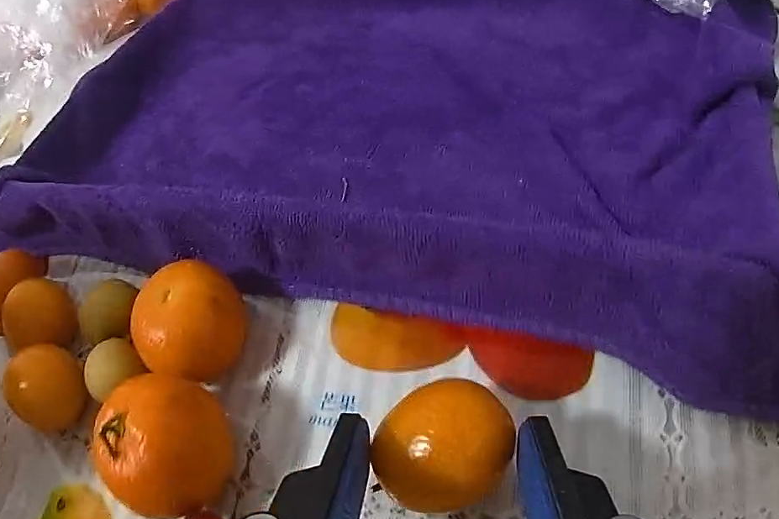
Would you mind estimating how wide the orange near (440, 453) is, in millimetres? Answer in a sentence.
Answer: The real-world width of the orange near (440, 453) is close to 34 mm.
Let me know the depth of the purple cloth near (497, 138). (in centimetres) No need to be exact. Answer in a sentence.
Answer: The distance between the lens and the purple cloth near (497, 138) is 19 cm.
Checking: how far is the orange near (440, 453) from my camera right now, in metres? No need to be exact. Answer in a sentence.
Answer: The z-distance from the camera to the orange near (440, 453) is 0.11 m.
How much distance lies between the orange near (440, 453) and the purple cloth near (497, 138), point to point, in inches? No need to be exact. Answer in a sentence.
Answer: In the real scene, the orange near (440, 453) and the purple cloth near (497, 138) are separated by 5 in, point to point.
